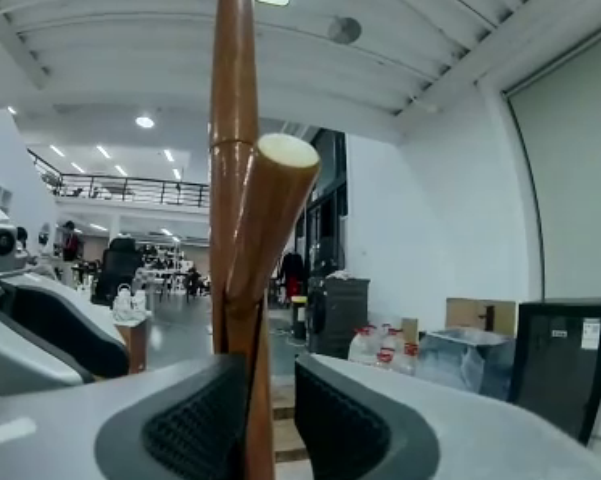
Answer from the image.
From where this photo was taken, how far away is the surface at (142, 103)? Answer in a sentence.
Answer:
The camera is separated from the surface at (142, 103) by 177 centimeters.
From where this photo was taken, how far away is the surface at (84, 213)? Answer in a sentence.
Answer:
The camera is separated from the surface at (84, 213) by 466 centimeters.
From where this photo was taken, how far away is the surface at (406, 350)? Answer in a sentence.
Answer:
The camera is separated from the surface at (406, 350) by 172 centimeters.
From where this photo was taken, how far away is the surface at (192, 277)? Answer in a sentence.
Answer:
The camera is separated from the surface at (192, 277) by 543 centimeters.
